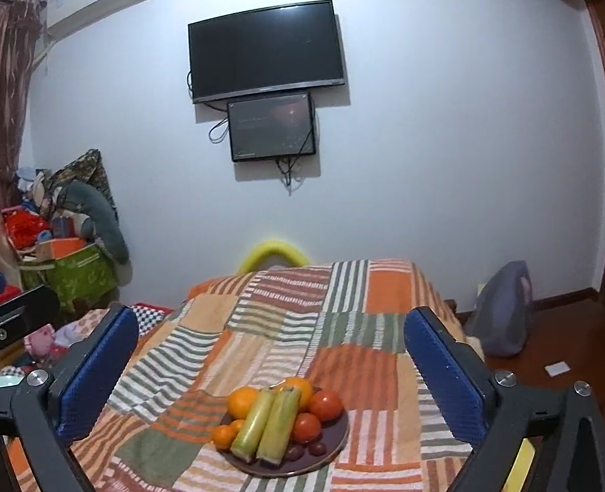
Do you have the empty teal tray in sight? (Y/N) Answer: N
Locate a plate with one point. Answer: (330,448)
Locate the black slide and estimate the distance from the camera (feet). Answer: There isn't a black slide in this view.
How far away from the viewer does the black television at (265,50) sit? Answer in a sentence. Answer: The black television at (265,50) sits about 4.1 ft away.
